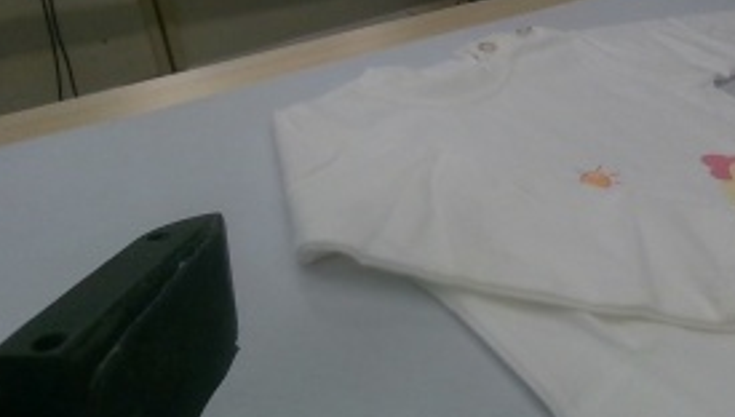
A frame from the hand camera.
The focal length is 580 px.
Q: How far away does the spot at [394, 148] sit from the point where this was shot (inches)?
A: approx. 12.6 inches
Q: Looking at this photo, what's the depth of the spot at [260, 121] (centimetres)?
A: approx. 36.3 centimetres
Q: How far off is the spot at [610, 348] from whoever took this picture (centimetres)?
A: approx. 20.3 centimetres
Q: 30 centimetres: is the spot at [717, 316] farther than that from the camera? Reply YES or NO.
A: NO
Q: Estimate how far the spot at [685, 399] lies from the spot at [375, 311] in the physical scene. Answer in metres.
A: approx. 0.116 metres
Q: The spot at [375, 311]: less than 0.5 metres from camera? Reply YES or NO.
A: YES
